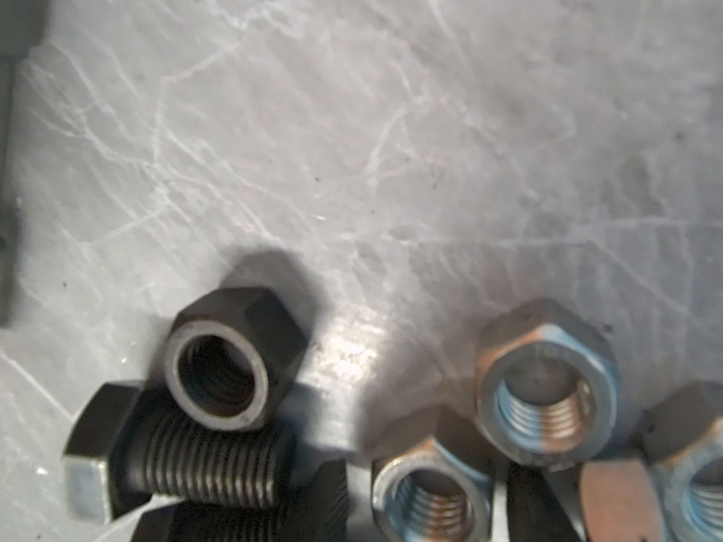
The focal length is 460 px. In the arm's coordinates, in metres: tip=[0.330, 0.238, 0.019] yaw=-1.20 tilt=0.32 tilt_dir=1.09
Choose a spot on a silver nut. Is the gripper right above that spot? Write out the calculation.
Silver nut: at (431, 506)
Going straight down, the gripper lands at: (420, 484)
Gap right in the picture ≈ 0.002 m
Gap up in the picture ≈ -0.003 m
Picture right, in the arm's axes = (cos(yaw), sin(yaw)) = (cos(-1.20), sin(-1.20)) = (0.362, -0.932)
Picture up, in the arm's axes = (-sin(yaw), cos(yaw)) = (0.932, 0.362)
Move = gap right × picture right + gap up × picture up = 0.002 × (0.362, -0.932) + (-0.003) × (0.932, 0.362) = (-0.002, -0.003) m
Target = tip + move = (0.330, 0.238) + (-0.002, -0.003) = (0.328, 0.235) m
Length of the move = √((-0.002)² + (-0.003)²) = 0.004 m
Lined up (within 0.02 m)? 0.004 < 0.02, so yes
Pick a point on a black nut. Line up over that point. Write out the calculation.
Black nut: at (222, 364)
Going straight down, the gripper lands at: (420, 484)
Gap right in the picture ≈ -0.043 m
Gap up in the picture ≈ 0.021 m
Picture right, in the arm's axes = (cos(yaw), sin(yaw)) = (cos(-1.20), sin(-1.20)) = (0.362, -0.932)
Picture up, in the arm's axes = (-sin(yaw), cos(yaw)) = (0.932, 0.362)
Move = gap right × picture right + gap up × picture up = -0.043 × (0.362, -0.932) + 0.021 × (0.932, 0.362) = (0.004, 0.048) m
Target = tip + move = (0.330, 0.238) + (0.004, 0.048) = (0.334, 0.286) m
Length of the move = √(0.004² + 0.048²) = 0.048 m
Already lined up (within 0.02 m)? 0.048 ≥ 0.02, so no
